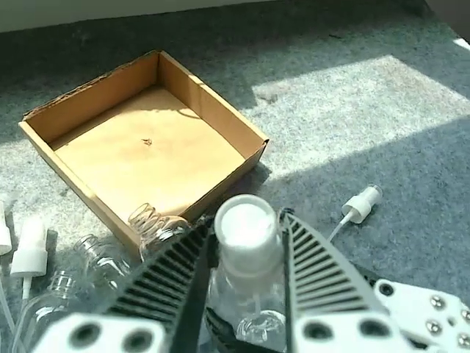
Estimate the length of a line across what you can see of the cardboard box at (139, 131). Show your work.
Real span ≈ 16.0 cm
Endpoints: (92, 81), (208, 204)
Span in the image = √((208 − 92)² + (204 − 81)²) = 169 px
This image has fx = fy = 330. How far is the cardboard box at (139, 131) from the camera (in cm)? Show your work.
Distance from the camera = focal length × real span ÷ span in the image = 330 × 16.0 ÷ 169 = 31.2 cm
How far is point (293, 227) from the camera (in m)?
0.12
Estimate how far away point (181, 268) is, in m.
0.10
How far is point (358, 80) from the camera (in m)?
0.45
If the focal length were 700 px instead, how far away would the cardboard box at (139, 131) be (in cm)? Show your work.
Distance from the camera = focal length × real span ÷ span in the image = 700 × 16.0 ÷ 169 = 66.3 cm
